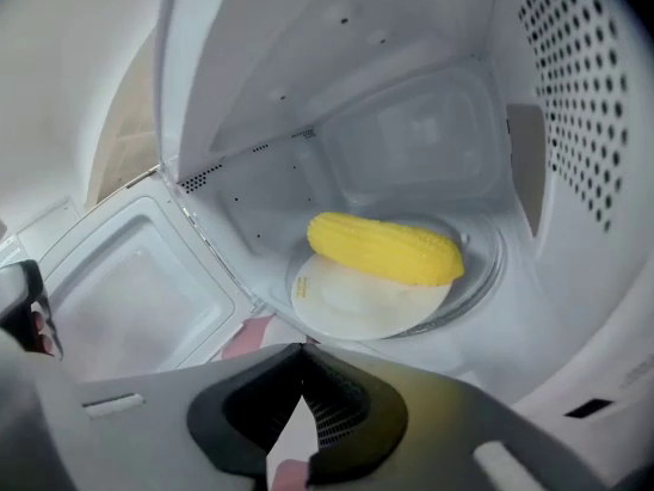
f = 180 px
For a two-finger grasp, how wide is the yellow corn cob in meters?

0.04 m

Let me know the depth of the yellow corn cob. [meters]

0.12 m

